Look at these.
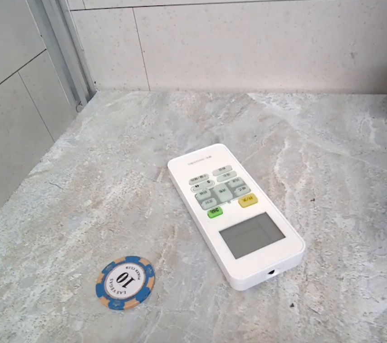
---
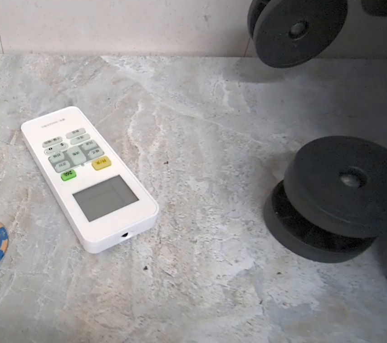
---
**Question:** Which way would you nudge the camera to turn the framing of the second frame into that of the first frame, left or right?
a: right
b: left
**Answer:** b: left

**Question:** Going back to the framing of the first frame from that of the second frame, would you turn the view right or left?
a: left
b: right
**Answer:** a: left

